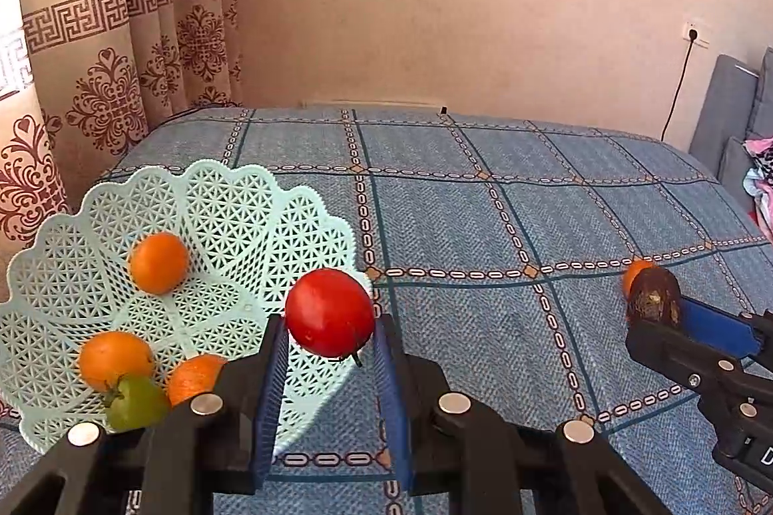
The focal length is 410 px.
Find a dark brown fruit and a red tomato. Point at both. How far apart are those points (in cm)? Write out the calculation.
Dark brown fruit: pixel (655, 298), depth ≈ 12.7 cm
Red tomato: pixel (329, 319), depth ≈ 11.1 cm
Gap in the image plane ≈ 13.4 cm
Depth gap = 12.7 − 11.1 = 1.6 cm
Total distance = √(gap in the image plane² + depth gap²) = √(13.4² + 1.6²) = 13.5 cm
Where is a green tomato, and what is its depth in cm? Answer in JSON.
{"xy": [137, 403], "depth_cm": 16.2}
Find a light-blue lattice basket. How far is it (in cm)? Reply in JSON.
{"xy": [252, 235], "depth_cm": 27.8}
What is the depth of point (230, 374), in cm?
8.9
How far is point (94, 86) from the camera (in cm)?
40.6
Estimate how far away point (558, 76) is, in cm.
104.4
